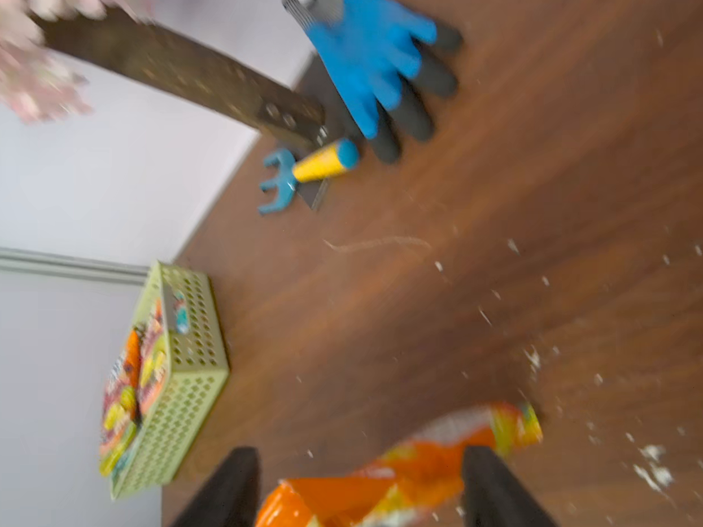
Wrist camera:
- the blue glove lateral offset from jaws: Right: 0.02 meters.
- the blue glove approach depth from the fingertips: 0.33 meters.
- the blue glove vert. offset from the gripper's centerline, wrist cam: Up: 0.10 meters.
